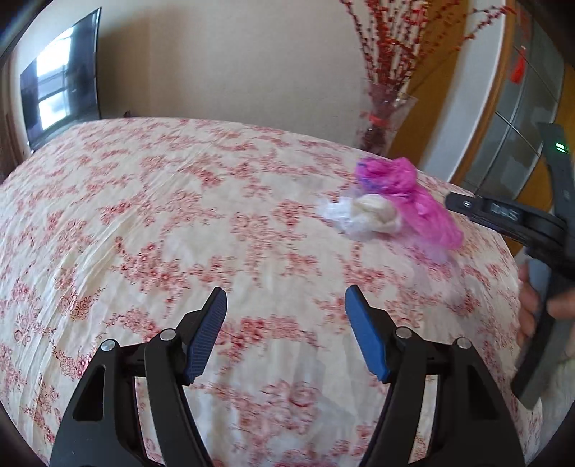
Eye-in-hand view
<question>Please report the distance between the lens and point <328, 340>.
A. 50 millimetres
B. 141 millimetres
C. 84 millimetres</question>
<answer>B. 141 millimetres</answer>
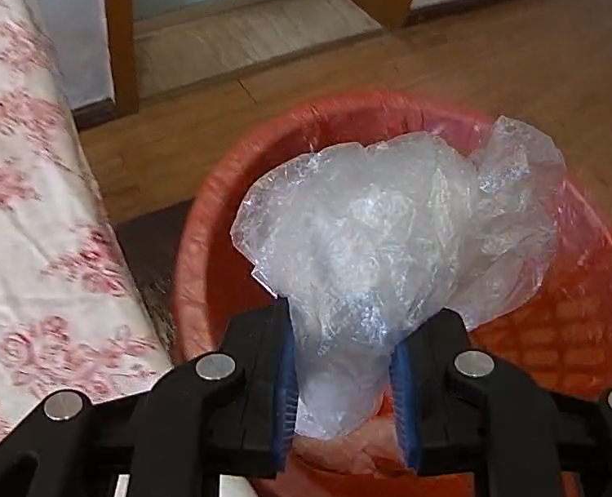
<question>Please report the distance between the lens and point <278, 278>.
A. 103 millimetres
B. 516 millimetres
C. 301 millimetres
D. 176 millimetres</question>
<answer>A. 103 millimetres</answer>
